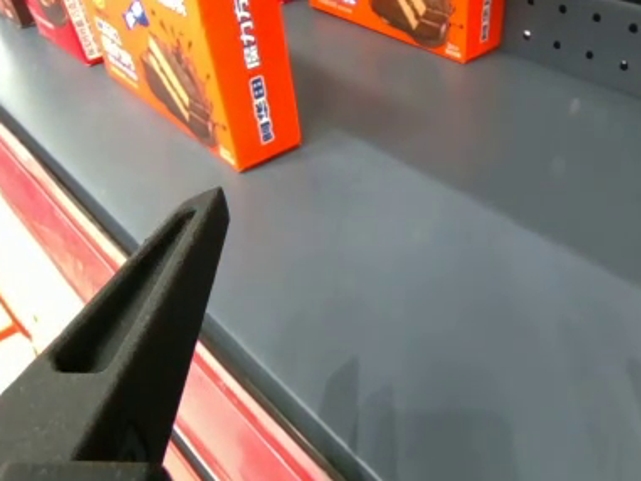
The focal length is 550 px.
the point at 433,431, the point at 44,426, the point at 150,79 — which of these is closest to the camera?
the point at 44,426

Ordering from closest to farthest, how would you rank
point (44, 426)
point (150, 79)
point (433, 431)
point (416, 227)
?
point (44, 426), point (433, 431), point (416, 227), point (150, 79)

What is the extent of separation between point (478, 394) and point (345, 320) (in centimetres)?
6.2

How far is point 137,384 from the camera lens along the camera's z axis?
0.085 m

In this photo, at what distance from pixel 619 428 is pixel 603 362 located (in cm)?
2.7

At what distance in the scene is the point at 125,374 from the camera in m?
0.081

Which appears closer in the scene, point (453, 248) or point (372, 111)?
point (453, 248)

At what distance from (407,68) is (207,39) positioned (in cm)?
16.7

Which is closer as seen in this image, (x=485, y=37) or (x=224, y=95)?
(x=224, y=95)

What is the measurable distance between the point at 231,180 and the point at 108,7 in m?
0.147

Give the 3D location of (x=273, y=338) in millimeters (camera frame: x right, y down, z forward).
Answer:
(-18, 39, 227)

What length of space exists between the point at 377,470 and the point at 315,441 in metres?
0.026

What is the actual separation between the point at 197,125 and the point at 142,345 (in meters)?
0.262

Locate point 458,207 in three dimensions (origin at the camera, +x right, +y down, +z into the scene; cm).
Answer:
(7.0, -1.7, 27.1)

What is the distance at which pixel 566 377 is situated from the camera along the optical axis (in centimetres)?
19.8

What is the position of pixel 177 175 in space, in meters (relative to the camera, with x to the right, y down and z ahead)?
(-0.077, -0.036, 0.316)

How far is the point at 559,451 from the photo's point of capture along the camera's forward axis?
180 mm

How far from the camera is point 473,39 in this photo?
1.312 feet

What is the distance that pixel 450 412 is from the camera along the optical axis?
0.642 ft

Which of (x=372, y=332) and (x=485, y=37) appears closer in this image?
(x=372, y=332)

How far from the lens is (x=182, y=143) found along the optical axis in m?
0.343

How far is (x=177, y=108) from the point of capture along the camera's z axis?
0.346m

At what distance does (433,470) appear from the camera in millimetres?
182
